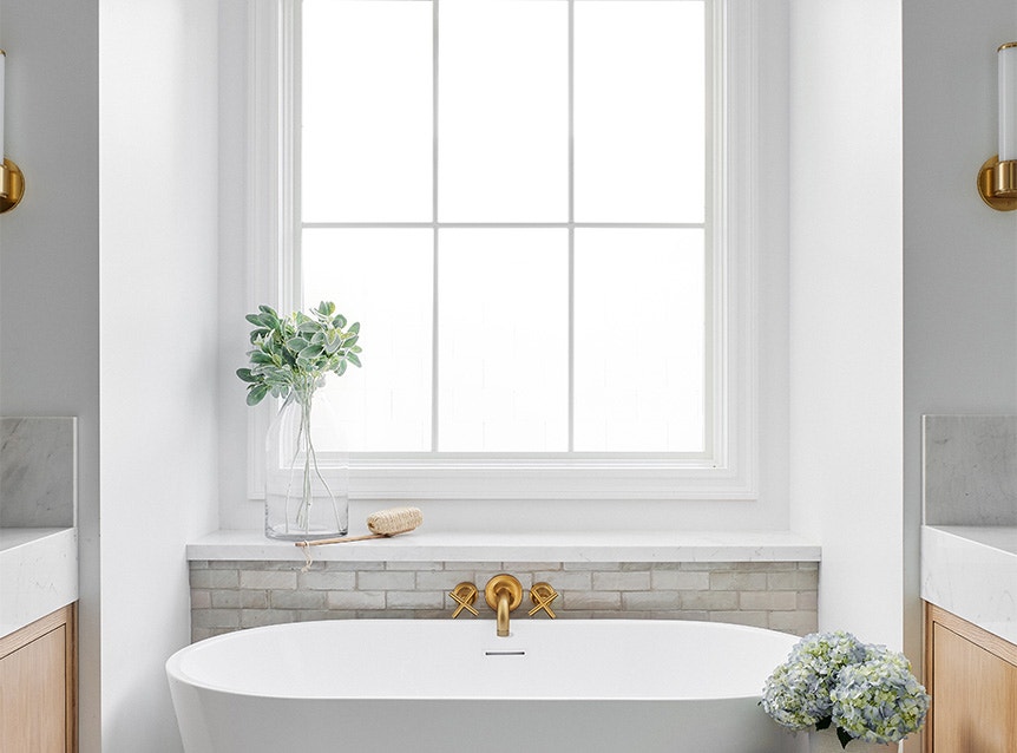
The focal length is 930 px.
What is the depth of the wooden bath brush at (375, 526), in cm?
241.8
